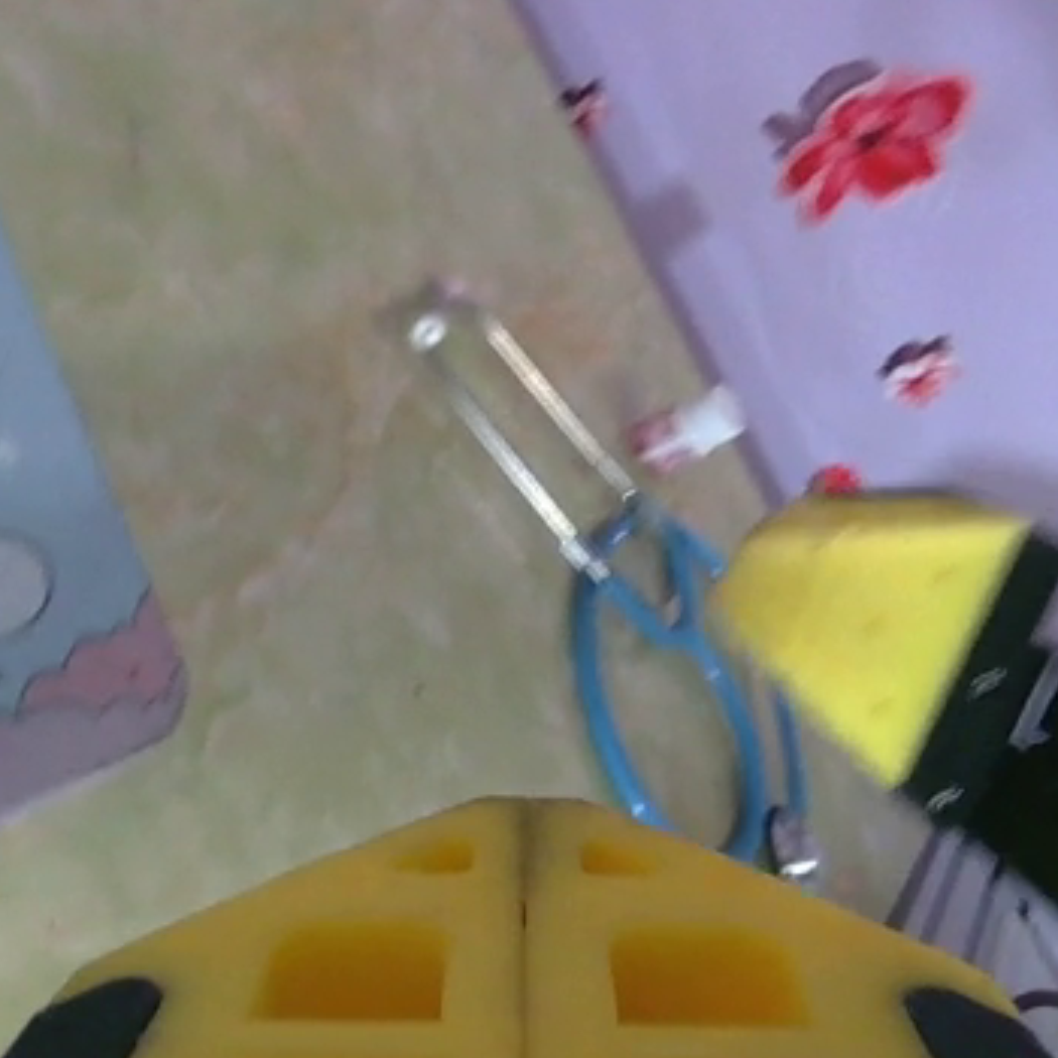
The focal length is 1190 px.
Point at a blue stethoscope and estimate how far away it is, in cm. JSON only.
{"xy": [769, 835], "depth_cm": 49.2}
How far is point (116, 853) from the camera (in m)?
0.274
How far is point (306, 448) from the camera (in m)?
0.391
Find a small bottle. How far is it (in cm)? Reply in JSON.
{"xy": [675, 436], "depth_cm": 55.6}
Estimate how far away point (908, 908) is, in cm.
58.0
